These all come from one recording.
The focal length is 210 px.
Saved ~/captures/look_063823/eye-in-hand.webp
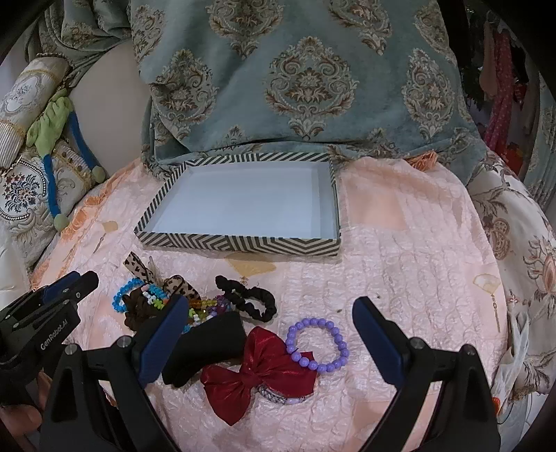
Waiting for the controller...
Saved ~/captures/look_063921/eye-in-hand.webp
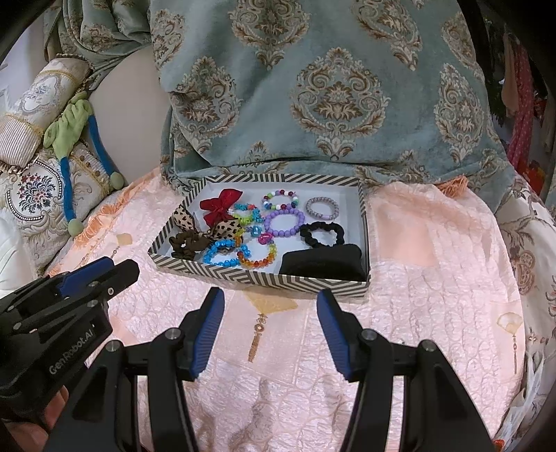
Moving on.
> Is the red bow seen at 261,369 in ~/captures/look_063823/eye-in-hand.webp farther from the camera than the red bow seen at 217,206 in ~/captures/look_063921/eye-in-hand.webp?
No
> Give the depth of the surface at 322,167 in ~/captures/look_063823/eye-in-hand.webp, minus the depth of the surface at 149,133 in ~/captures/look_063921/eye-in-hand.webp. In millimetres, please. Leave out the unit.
-161
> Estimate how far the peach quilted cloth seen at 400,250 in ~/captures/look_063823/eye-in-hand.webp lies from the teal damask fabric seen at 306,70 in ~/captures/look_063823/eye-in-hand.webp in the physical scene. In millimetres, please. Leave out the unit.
413
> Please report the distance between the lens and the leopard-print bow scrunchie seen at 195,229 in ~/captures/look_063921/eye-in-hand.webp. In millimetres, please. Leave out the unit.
338
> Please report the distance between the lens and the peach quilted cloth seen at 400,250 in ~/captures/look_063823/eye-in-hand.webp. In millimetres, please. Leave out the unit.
261
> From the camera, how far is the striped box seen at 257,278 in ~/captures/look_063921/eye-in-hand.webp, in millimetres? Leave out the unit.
258
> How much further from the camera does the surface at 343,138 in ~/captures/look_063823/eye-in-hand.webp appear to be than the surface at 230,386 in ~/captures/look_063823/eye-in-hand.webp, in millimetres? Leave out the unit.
258
